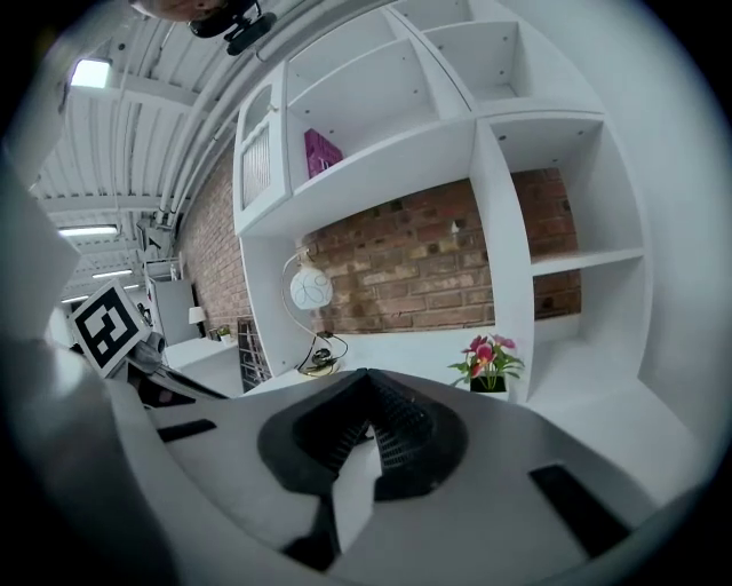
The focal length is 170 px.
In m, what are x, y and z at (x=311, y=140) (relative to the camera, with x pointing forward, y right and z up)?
(0.410, -0.176, 0.441)

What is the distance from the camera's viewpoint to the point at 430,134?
233 millimetres

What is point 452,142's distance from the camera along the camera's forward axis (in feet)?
0.834

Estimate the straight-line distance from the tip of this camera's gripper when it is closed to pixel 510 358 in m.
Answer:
0.278

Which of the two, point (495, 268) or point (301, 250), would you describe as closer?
point (495, 268)

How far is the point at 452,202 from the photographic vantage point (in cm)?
50.0

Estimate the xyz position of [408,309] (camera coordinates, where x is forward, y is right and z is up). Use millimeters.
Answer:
(619, 141, -80)

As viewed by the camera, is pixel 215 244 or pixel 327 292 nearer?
pixel 327 292

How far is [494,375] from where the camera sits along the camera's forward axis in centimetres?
25.1

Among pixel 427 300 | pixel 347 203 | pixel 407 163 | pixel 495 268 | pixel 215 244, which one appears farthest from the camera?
pixel 215 244

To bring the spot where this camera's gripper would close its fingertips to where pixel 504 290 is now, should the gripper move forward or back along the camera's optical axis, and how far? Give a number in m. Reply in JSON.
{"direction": "forward", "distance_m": 0.202}

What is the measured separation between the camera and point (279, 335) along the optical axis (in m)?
0.591

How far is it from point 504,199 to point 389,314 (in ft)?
1.706

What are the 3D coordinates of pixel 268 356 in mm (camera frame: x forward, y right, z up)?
(534, -360, -243)

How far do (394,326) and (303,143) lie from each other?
2.275 feet

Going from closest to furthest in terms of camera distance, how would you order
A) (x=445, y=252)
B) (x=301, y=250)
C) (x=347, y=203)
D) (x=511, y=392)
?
1. (x=511, y=392)
2. (x=347, y=203)
3. (x=445, y=252)
4. (x=301, y=250)

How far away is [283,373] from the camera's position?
0.566 m

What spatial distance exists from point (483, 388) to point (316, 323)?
2.455 ft

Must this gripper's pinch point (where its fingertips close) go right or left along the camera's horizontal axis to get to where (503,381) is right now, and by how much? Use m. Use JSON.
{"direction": "right", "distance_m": 0.245}

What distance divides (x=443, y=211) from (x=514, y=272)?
0.355 metres

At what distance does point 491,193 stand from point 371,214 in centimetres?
43.6

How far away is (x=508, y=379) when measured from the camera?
23.6cm

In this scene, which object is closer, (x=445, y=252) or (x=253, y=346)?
(x=445, y=252)

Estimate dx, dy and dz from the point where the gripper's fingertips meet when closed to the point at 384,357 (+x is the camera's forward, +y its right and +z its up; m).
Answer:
(0.424, 0.054, -0.172)

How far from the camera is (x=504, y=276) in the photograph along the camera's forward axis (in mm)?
297

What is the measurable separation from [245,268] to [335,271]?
353mm

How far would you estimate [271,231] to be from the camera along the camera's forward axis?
1.849 ft
